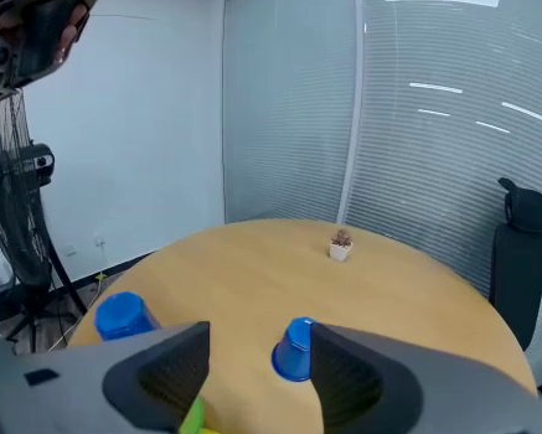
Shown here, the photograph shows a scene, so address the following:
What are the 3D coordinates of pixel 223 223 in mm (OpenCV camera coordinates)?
(-472, 67, 1834)

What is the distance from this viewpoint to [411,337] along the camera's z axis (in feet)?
0.864

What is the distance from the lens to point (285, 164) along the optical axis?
46.20 inches

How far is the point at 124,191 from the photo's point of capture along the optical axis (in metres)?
1.192

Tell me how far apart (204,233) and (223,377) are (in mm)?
457

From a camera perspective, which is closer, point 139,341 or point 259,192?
point 139,341

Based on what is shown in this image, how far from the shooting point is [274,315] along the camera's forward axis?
314mm

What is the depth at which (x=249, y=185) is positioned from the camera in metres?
1.442

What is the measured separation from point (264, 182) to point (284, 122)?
1.435 ft

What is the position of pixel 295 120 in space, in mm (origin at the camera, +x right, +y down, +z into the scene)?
(150, -565, 1040)

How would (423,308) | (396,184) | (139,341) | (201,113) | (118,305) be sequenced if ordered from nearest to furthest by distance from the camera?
(139,341), (118,305), (423,308), (396,184), (201,113)

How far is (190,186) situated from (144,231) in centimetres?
55.4

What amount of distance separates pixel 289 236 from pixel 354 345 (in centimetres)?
54.8

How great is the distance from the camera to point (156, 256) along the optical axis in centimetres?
44.8

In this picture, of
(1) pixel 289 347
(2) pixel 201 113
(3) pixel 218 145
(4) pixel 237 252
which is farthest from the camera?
(3) pixel 218 145

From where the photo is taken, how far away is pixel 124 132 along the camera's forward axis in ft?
3.500

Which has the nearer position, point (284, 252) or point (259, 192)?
point (284, 252)

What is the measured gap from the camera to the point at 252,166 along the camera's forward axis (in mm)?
1364

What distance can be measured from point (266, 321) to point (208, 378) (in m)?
0.134

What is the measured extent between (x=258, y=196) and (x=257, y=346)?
3.972ft

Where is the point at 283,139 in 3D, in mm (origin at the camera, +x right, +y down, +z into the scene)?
(81, -485, 1131)

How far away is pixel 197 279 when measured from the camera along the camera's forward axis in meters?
0.385

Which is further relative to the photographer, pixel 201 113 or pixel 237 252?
pixel 201 113
